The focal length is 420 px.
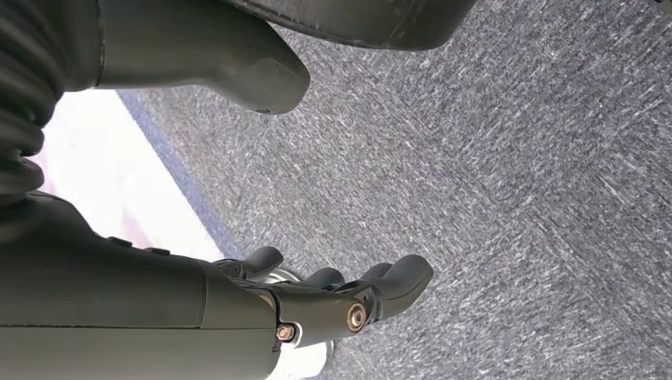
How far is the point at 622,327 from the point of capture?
16.53 inches

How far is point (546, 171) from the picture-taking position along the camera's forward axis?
42.9 centimetres

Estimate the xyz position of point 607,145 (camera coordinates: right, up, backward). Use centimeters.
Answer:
(25.0, 4.1, -39.0)

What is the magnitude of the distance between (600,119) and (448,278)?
25.0 cm

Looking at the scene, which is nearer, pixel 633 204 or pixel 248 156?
pixel 633 204

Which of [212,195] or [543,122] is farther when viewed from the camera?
[212,195]

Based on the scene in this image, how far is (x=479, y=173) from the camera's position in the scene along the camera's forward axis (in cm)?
47.3

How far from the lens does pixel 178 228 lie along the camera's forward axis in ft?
2.839

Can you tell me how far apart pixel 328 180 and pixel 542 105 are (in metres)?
0.300

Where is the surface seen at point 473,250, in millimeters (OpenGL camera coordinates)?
(165, -72, -502)

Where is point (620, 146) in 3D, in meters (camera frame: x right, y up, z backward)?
(0.257, 0.039, -0.384)

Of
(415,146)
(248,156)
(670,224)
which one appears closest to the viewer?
(670,224)

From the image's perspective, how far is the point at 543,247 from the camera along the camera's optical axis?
0.450m

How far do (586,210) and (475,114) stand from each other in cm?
14.6

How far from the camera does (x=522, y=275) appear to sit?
47.2 cm

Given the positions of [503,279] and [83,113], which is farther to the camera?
[83,113]

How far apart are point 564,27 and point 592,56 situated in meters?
0.036

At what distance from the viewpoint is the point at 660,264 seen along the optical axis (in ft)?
1.269

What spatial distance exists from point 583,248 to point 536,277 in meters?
0.061

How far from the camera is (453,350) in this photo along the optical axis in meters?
0.557

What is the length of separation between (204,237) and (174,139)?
8.32 inches

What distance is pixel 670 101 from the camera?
13.94 inches

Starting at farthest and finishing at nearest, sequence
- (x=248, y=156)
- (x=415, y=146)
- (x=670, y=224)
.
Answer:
(x=248, y=156) > (x=415, y=146) > (x=670, y=224)
